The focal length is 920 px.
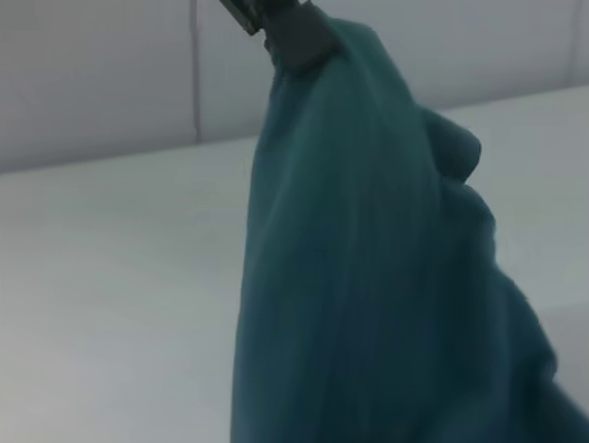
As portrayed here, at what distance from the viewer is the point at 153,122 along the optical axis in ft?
2.35

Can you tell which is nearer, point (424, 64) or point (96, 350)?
point (96, 350)

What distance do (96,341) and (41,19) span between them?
11.61 inches

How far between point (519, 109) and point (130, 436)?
54.3 centimetres

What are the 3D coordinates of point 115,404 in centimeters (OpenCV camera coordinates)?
(-7.6, 7.8, 39.8)

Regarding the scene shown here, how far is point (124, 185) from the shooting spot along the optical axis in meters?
0.65

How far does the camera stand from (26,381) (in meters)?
0.41

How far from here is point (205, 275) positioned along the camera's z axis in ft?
1.68

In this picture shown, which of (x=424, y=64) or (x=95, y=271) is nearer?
(x=95, y=271)

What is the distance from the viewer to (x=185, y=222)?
0.58 meters

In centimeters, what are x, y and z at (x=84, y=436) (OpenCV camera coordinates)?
(-8.5, 8.6, 37.7)

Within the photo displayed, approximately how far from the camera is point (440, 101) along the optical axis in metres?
0.83

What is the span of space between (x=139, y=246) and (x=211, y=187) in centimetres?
10.7

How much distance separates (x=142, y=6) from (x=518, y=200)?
30.3 cm

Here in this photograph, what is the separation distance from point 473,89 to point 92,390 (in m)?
0.53

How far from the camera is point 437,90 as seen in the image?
821 millimetres

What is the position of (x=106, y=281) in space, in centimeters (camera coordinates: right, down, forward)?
(-10.3, 3.3, 50.6)

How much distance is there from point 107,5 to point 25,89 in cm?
8.4

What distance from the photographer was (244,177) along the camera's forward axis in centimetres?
65.8

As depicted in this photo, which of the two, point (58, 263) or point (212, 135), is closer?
point (58, 263)

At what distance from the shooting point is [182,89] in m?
0.71
